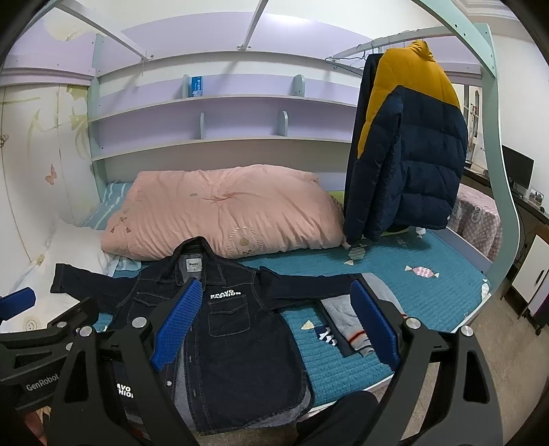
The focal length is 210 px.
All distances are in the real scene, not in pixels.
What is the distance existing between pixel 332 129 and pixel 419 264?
93.6 cm

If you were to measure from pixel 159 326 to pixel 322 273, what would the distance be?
68.9 cm

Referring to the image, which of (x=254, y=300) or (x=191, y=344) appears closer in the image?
(x=191, y=344)

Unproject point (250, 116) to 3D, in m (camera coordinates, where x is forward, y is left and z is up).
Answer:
(1.070, 0.130, 0.605)

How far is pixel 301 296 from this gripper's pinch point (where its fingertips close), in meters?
0.48

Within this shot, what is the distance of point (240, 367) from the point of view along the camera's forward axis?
401mm

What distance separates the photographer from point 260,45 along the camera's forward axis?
87.4 cm

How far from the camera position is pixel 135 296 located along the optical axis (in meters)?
0.53

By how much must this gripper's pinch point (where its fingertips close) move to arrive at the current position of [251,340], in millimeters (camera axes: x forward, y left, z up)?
(339, 56, -250)

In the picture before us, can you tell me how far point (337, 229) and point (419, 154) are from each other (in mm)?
418

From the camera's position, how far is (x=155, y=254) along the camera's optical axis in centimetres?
65.3

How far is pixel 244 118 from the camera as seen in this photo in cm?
106.9

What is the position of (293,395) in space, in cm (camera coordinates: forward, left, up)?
(33.8, -4.2, -36.0)

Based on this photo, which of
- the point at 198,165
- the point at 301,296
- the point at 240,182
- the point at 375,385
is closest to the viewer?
the point at 375,385

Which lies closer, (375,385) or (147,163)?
(375,385)

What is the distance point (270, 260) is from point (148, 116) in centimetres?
101.5

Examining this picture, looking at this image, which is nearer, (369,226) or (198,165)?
(369,226)

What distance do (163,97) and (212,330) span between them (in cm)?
115.6

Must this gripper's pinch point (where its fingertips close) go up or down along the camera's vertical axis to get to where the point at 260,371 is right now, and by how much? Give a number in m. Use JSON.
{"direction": "down", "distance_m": 0.295}

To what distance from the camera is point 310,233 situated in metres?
0.74

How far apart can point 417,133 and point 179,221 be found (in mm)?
872

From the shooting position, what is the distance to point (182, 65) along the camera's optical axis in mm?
842

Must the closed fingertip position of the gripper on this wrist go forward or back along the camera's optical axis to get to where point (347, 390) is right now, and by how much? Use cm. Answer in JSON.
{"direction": "forward", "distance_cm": 21.7}

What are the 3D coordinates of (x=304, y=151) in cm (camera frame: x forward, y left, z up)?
(123.6, -18.5, 44.7)

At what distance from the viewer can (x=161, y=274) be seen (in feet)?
2.00

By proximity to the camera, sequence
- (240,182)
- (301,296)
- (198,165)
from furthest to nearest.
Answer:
(198,165) > (240,182) > (301,296)

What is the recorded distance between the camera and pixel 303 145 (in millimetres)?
1215
